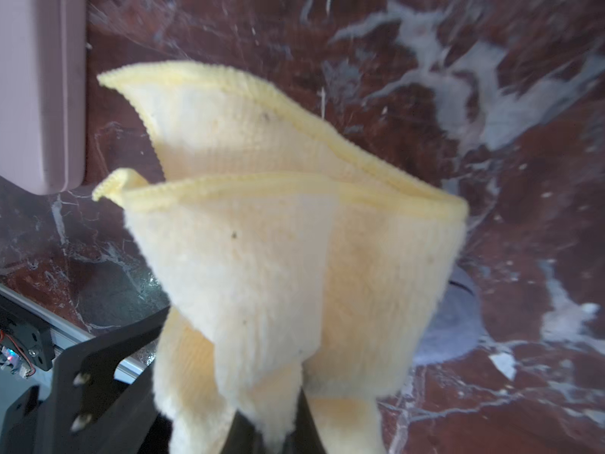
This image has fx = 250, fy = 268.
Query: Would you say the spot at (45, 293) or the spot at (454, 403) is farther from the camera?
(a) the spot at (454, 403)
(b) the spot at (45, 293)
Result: (b) the spot at (45, 293)
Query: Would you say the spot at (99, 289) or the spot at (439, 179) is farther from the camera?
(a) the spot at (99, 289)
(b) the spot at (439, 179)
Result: (a) the spot at (99, 289)
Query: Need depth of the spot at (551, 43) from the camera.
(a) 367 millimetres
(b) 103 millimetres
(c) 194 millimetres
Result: (b) 103 millimetres
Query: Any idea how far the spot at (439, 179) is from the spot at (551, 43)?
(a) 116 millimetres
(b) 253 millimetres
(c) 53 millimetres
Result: (c) 53 millimetres
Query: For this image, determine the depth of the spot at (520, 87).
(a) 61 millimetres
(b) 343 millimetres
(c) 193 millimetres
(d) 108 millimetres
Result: (d) 108 millimetres
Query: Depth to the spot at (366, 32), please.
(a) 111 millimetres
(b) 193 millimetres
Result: (a) 111 millimetres
